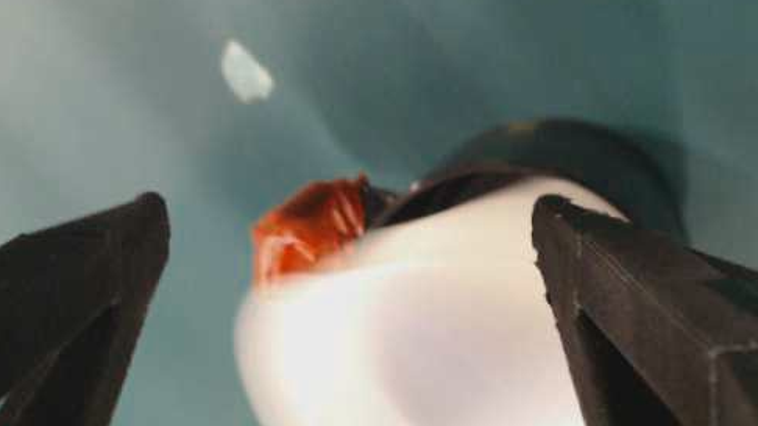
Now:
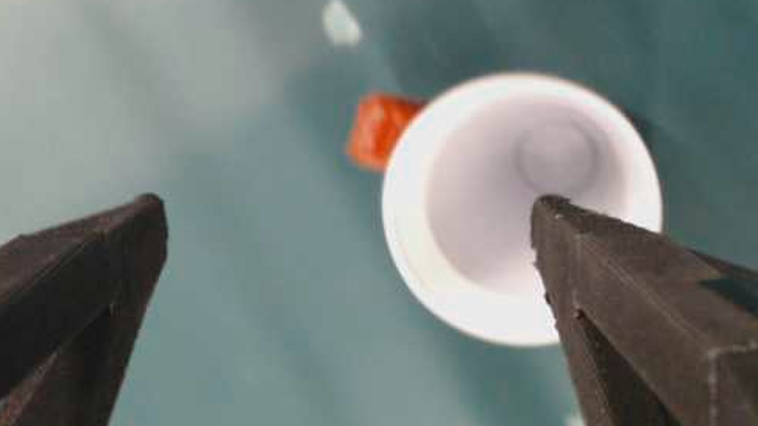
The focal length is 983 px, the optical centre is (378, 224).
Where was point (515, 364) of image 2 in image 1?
out of view
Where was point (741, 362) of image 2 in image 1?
on the gripper
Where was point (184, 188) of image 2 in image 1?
hidden
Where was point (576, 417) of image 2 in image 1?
out of view
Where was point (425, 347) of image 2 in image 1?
out of view
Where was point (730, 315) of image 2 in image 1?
on the gripper
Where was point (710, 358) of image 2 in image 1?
on the gripper
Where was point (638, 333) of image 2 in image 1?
on the gripper
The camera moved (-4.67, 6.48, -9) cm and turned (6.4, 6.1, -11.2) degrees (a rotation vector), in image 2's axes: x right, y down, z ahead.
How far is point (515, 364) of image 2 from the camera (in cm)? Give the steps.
Match in image 1: out of view, so can't triangulate
Estimated depth: about 37.9 cm
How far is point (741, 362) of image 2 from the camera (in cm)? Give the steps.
Match in image 1: it moves with the camera, so can't triangulate
Estimated depth: about 6.7 cm
